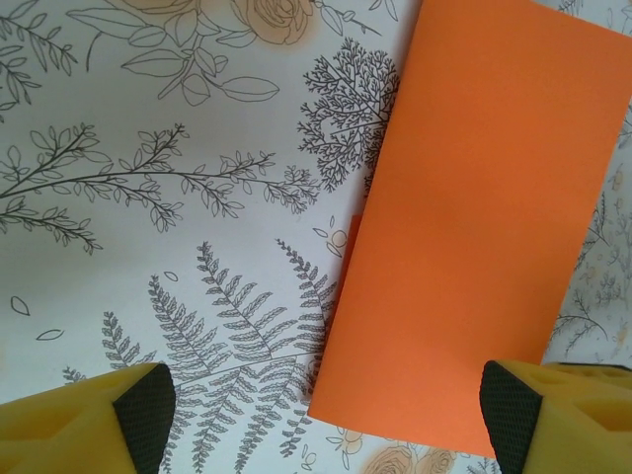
1. Judging from the image, how far is point (585, 252) from the sheet at (474, 218)?
A) 75.6 cm B) 35.0 cm C) 16.2 cm D) 7.5 cm
C)
2. How far apart, point to point, are point (605, 72) and point (290, 216)?
A) 14.3 cm B) 23.6 cm C) 8.7 cm
A)
3. I'd like the distance from the camera to the sheet at (474, 218).
A) 7.9 cm B) 15.9 cm
B)
